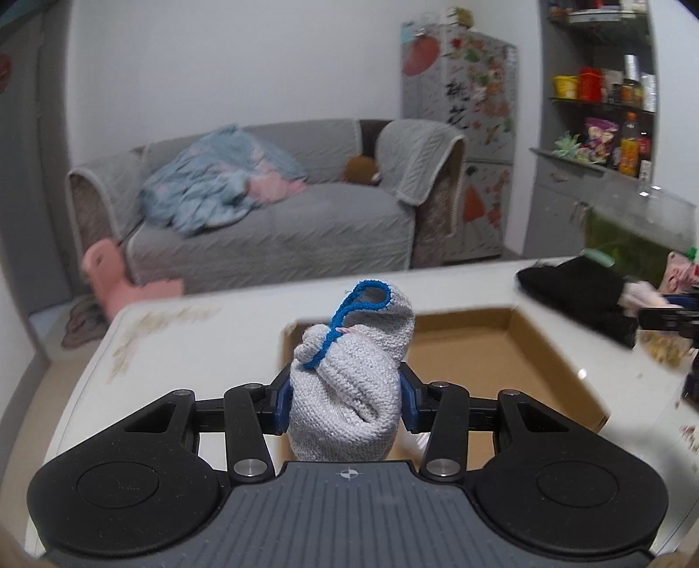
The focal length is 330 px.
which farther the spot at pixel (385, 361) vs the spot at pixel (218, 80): the spot at pixel (218, 80)
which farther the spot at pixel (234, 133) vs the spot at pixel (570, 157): the spot at pixel (234, 133)
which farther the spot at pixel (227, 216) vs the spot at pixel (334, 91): the spot at pixel (334, 91)
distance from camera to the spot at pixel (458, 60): 1.20 meters
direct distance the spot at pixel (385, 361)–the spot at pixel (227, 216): 1.19 meters
